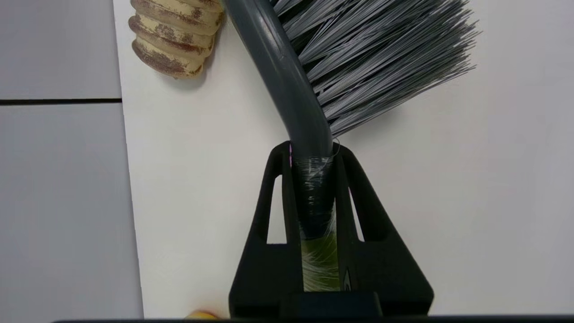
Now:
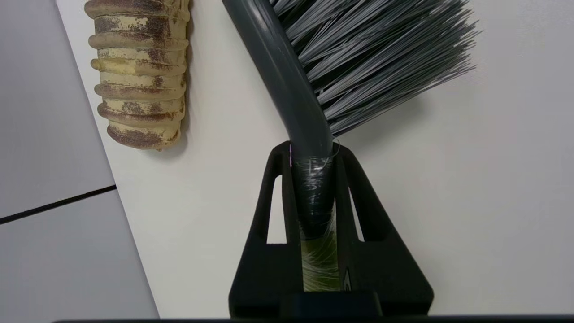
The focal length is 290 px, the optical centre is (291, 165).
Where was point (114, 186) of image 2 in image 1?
[119, 100]
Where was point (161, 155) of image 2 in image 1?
[176, 83]
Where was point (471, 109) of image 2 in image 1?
[468, 128]
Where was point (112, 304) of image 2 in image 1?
[95, 208]
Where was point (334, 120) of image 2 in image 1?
on the gripper
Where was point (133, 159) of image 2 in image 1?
[145, 79]
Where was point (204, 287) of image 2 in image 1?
[184, 215]
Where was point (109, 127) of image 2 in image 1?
[135, 42]
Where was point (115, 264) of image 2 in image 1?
[105, 173]
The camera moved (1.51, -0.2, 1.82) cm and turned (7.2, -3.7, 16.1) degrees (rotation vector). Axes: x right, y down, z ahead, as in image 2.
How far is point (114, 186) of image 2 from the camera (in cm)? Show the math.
In image 1: (119, 100)
Lens distortion: small
Corrected for the turn = (119, 100) rotated by (-7.2, 3.7, -16.1) degrees = (139, 184)
Parallax in x = 139 − 114 = 25 px
Pixels from centre = 139 − 291 = -152 px
Depth = (focal length × move right − pixels from centre × move ahead) / parallax = (290 × 1.51 − (-152) × 1.82) / 25 = (437.9 − (-276.64)) / 25 = 714.54 / 25 = 28.6 cm
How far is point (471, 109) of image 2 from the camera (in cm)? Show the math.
In image 1: (468, 128)
Lens distortion: small
Corrected for the turn = (468, 128) rotated by (-7.2, 3.7, -16.1) degrees = (478, 112)
Parallax in x = 478 − 471 = 7 px, too small to triangulate
Depth by eye ≈ 14.7 cm
